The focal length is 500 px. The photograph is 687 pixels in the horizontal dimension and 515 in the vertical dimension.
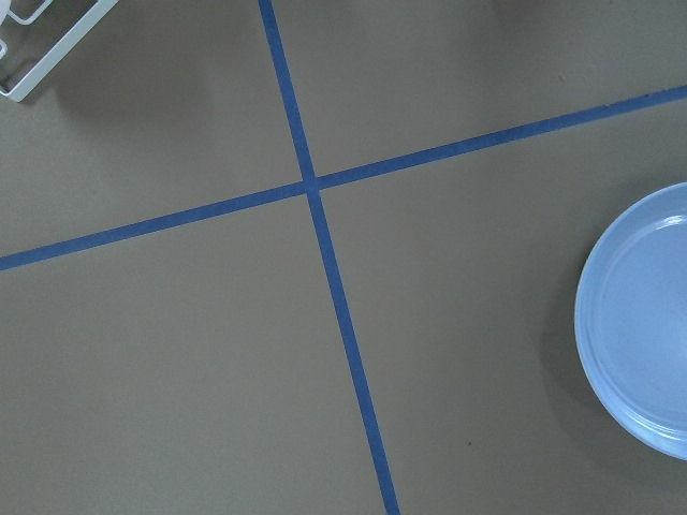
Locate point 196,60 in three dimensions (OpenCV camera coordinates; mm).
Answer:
(-113, -154, 384)

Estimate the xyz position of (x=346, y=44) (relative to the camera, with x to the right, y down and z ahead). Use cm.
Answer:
(0.2, -16.6, 38.2)

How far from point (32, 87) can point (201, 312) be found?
0.216m

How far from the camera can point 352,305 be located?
0.378 meters

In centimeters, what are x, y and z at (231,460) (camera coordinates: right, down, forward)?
(-8.5, 15.1, 37.6)

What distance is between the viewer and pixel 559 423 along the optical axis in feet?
1.229

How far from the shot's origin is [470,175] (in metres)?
0.380

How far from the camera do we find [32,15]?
14.99 inches

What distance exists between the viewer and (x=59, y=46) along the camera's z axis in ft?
1.227

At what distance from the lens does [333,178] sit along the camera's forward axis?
380mm

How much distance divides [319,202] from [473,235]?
12.0cm

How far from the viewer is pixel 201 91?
383 millimetres

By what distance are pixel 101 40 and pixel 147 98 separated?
58mm

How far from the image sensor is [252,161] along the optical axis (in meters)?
0.381

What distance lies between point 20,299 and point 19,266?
2.5cm

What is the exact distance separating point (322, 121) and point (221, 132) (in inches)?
3.06

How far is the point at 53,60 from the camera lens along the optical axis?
1.238 feet

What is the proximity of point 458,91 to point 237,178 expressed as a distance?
0.181 metres
